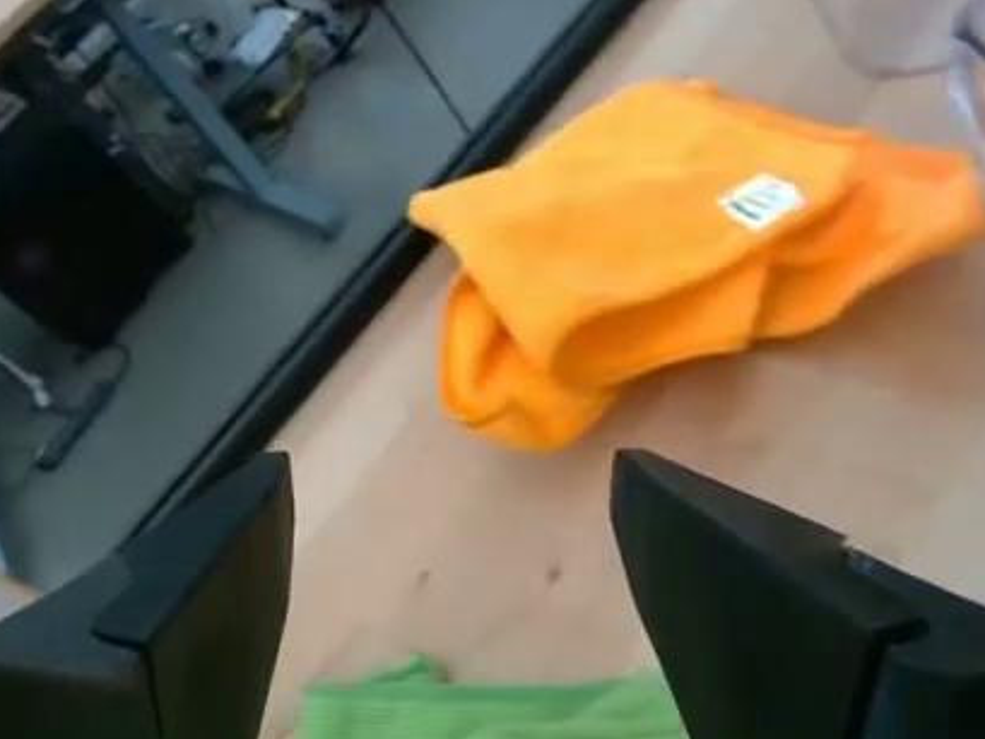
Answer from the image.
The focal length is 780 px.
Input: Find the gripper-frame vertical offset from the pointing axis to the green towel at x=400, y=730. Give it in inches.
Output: Down by 5.5 in
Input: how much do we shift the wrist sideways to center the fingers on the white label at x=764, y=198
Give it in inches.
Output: Right by 5.5 in
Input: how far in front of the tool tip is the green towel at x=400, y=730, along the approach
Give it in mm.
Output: 96 mm
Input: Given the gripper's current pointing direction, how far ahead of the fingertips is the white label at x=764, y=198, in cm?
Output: 20.7 cm
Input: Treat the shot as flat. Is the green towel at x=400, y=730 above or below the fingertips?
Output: Below
